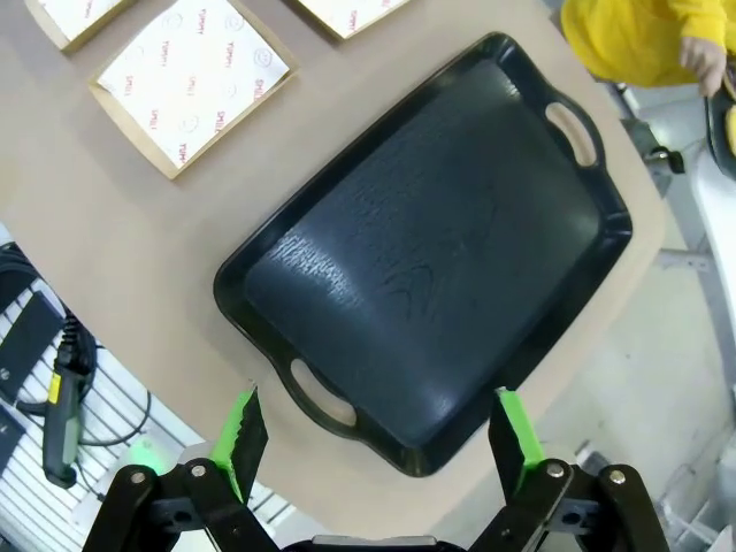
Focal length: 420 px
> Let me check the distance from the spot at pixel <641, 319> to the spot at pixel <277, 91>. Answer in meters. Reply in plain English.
The estimated distance from the spot at pixel <277, 91> to the spot at pixel <641, 319> is 1.755 m.
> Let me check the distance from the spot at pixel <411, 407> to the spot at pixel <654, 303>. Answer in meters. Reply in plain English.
The estimated distance from the spot at pixel <654, 303> to the spot at pixel <411, 407> is 1.673 m.
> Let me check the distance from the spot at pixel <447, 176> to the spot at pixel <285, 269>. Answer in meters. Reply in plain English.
The estimated distance from the spot at pixel <285, 269> to the spot at pixel <447, 176> is 0.175 m.
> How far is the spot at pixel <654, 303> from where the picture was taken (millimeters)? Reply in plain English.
From the viewpoint of this photo, the spot at pixel <654, 303> is 1542 mm away.
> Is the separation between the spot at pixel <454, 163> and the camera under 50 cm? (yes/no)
Yes.
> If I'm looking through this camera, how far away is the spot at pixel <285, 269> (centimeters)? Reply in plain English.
The estimated depth of the spot at pixel <285, 269> from the camera is 35.3 cm.
